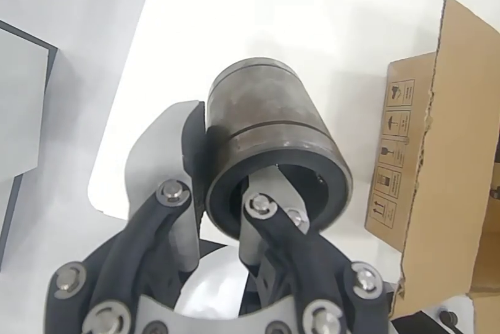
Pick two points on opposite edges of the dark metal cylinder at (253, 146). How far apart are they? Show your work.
Real span: about 5.0 cm
Edges: (202, 150), (334, 141)
Apparent span = sqrt((334 - 202)^2 + (150 - 141)^2) = 132 px
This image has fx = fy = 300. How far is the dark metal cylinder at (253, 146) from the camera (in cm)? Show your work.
Depth = focal length * real span / apparent span = 300 * 5.0 / 132 = 11.4 cm
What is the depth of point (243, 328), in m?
0.062
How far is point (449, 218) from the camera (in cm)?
21.7
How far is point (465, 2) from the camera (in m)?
0.419
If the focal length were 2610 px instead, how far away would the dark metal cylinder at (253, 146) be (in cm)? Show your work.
Depth = focal length * real span / apparent span = 2610 * 5.0 / 132 = 98.9 cm
